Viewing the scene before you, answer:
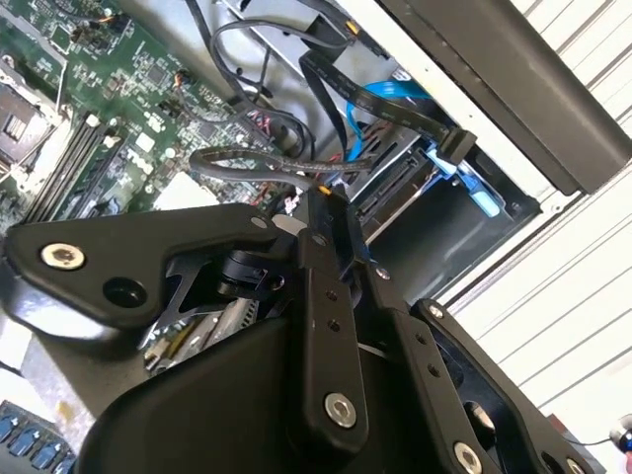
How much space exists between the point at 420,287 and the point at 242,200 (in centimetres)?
18.1

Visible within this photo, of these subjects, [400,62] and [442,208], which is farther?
[442,208]

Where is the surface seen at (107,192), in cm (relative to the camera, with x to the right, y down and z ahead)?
(-19.0, -4.0, 35.7)

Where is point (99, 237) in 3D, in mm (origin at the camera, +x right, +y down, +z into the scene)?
(-45, 0, 81)

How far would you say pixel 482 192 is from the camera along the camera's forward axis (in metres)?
0.190

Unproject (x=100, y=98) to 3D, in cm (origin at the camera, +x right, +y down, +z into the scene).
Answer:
(-18.1, -11.6, 32.7)

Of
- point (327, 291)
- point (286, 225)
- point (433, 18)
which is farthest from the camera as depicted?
point (433, 18)

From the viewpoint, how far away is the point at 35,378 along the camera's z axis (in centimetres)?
6.9

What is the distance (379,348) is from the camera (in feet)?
0.329

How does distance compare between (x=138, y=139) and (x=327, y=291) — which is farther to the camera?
(x=138, y=139)

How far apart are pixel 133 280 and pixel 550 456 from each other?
94mm

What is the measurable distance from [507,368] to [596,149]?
31.6 centimetres

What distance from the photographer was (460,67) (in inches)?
6.42

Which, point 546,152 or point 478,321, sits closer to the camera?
point 546,152

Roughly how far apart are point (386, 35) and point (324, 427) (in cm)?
15.4

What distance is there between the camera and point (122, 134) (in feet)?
1.103

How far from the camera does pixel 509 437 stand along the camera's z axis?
89mm

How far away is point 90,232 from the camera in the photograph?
81mm

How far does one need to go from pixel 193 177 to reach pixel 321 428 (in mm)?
312

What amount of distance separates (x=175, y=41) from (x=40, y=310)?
311 millimetres

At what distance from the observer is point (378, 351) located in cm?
9.8

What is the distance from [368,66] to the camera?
228 millimetres

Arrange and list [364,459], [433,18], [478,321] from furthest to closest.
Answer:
[478,321]
[433,18]
[364,459]
